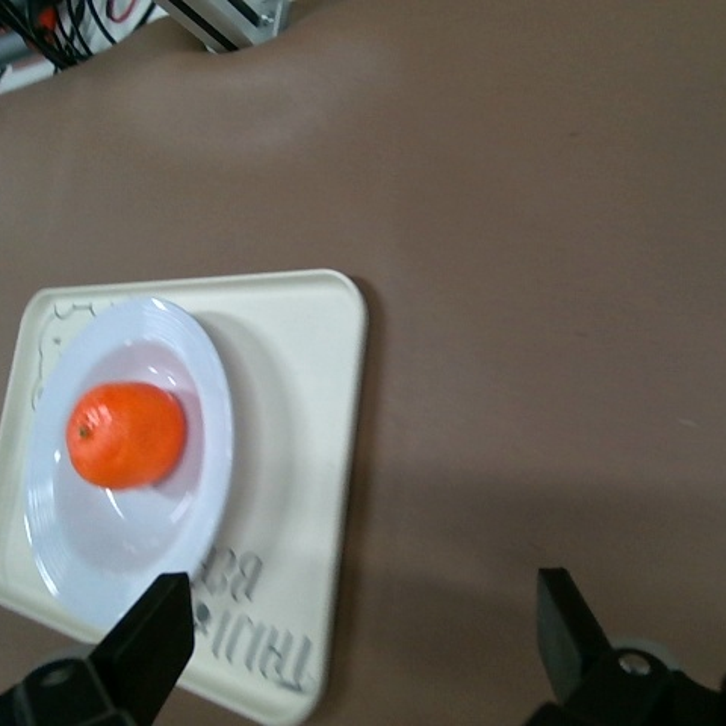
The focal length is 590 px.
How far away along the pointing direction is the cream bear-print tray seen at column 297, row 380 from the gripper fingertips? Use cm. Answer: Roughly 21.2 cm
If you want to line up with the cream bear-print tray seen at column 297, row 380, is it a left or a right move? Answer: Left
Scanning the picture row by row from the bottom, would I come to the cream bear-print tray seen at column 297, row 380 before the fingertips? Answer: Nope
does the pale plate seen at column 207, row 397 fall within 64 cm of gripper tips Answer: Yep
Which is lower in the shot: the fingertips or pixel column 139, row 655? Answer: Pixel column 139, row 655
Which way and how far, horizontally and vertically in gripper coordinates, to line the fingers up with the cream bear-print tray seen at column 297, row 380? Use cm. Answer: 5.5 cm to the left, then 2.6 cm up
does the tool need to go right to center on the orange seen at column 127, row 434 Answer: Nope
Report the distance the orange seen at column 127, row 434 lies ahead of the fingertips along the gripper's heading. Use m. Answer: Roughly 0.204 m
